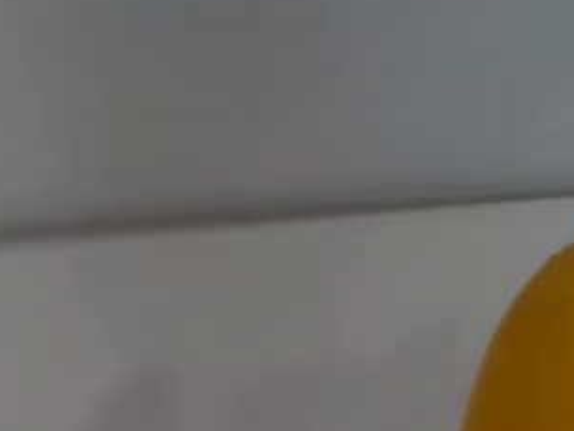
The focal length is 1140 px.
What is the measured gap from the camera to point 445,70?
457mm

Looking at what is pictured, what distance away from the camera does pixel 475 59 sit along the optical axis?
0.455 m

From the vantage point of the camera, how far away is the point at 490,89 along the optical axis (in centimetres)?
47.1

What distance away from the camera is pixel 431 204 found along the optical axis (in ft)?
1.708
